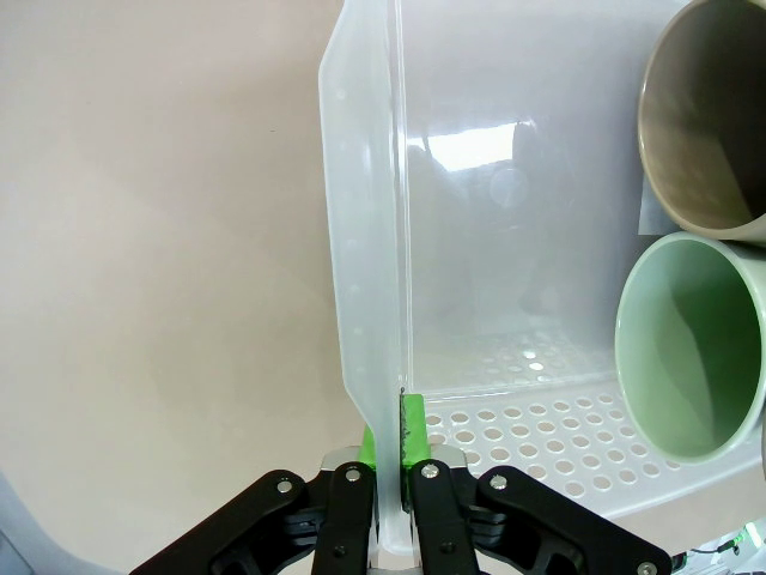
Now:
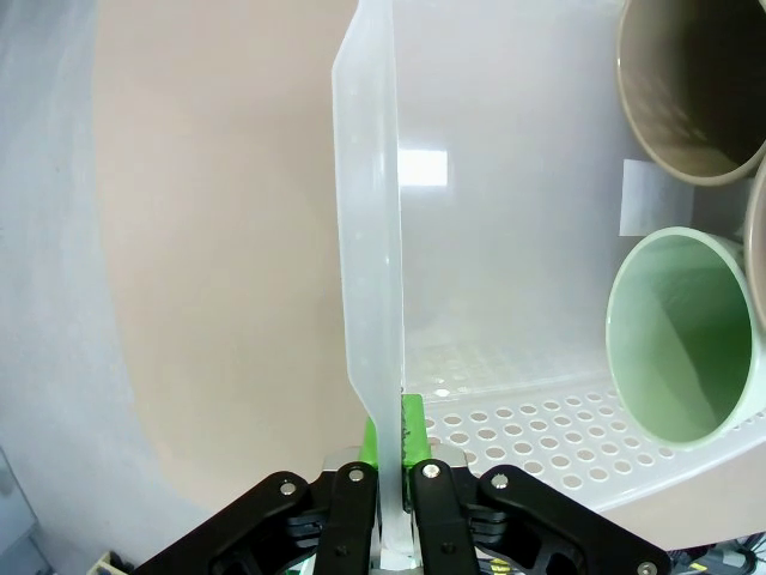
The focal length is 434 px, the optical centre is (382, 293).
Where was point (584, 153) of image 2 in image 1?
[211, 243]
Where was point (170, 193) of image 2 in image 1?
out of view
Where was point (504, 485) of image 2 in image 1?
on the gripper
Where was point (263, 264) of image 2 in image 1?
[22, 377]
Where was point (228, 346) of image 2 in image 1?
[31, 440]
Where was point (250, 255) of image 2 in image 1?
[13, 371]
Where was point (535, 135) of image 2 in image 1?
[152, 239]
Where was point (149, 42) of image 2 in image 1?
out of view
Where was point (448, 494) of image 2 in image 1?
on the gripper
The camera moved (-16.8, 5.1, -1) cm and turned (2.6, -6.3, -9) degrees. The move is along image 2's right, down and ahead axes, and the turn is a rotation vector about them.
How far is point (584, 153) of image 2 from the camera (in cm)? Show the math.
In image 1: (211, 243)
Lens distortion: too large to triangulate
Depth by eye ~ 21.5 cm
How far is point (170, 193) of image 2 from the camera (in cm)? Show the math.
In image 1: out of view, so can't triangulate
Depth by eye ~ 27.0 cm
